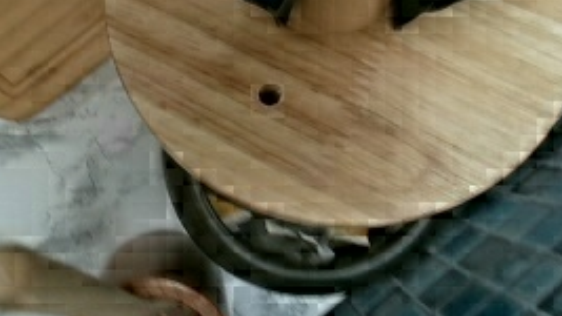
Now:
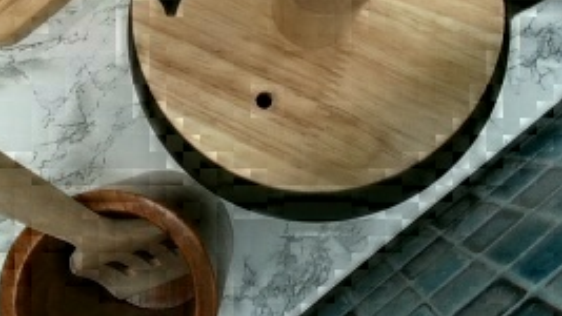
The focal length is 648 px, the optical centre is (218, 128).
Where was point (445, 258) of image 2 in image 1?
[402, 309]
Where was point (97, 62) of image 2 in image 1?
[106, 135]
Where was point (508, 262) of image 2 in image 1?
out of view
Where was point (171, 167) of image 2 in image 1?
[170, 227]
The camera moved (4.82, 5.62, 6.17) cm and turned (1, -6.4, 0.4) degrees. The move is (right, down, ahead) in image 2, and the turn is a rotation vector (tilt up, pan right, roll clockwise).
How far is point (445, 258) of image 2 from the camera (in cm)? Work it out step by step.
Same point in image 1: (402, 309)
Lens distortion: small
Corrected for the turn = (402, 309) rotated by (-1, 6.4, -0.4) degrees = (486, 327)
Disparity in y = 327 - 258 = 69 px
Pixels from centre = 327 - 128 = 199 px
Depth = (focal length · move down - pixels from centre · move ahead) / disparity = (648 · 5.62 - 199 · 6.17) / 69 = (3641.76 - 1227.83) / 69 = 2413.93 / 69 = 35.0 cm
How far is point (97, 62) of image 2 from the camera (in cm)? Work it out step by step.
Same point in image 1: (106, 135)
Lens distortion: small
Corrected for the turn = (106, 135) rotated by (-1, 6.4, -0.4) degrees = (179, 147)
Disparity in y = 147 - 62 = 85 px
Pixels from centre = 147 - 128 = 19 px
Depth = (focal length · move down - pixels from centre · move ahead) / disparity = (648 · 5.62 - 19 · 6.17) / 85 = (3641.76 - 117.23) / 85 = 3524.53 / 85 = 41.5 cm
